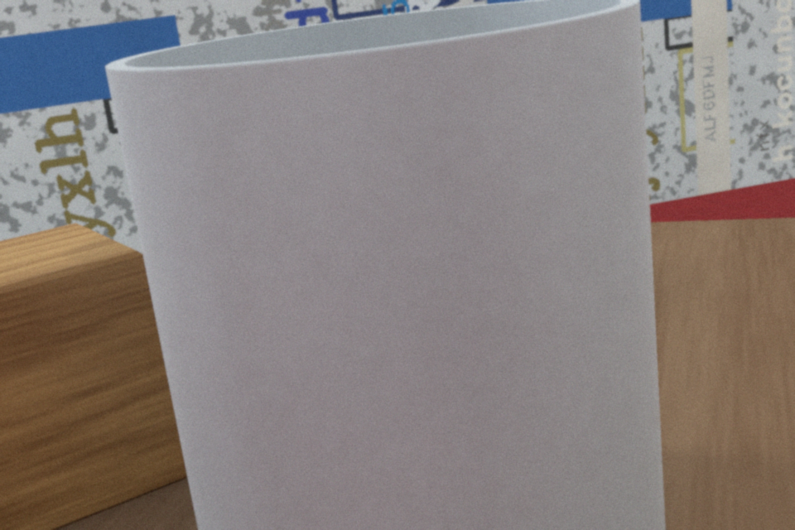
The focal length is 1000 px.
Prompt: Checking: how far is the mug at pixel (x=405, y=268) from my camera right now, in centimetres? Answer in JSON.
Response: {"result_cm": 14.0}

Prompt: How far apart are the spot at pixel (x=451, y=445) and the mug at pixel (x=405, y=268) in real space, point to point, in centimetres? Answer in JSON.
Response: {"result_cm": 2.8}

Prompt: How much is the distance from the spot at pixel (x=657, y=324) to the spot at pixel (x=175, y=473), in centimetres? Answer in JSON.
Response: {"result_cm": 14.9}

Prompt: How far off is the spot at pixel (x=76, y=357) from whoever took this picture, in centimetres? Answer in JSON.
Response: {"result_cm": 22.1}

Prompt: distance camera the spot at pixel (x=657, y=324)
(in centimetres) Answer in JSON.
Response: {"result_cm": 30.2}

Prompt: which one is more distant the spot at pixel (x=451, y=445) or the spot at pixel (x=175, y=473)
Answer in JSON.
Response: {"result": "spot at pixel (x=175, y=473)"}

Prompt: Let me know the depth of the spot at pixel (x=146, y=485). (in centimetres) Answer in JSON.
Response: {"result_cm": 23.6}

Prompt: What is the distance between the spot at pixel (x=146, y=485) and the spot at pixel (x=402, y=408), measured point to point, in centimetres? Answer in JSON.
Response: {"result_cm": 11.2}

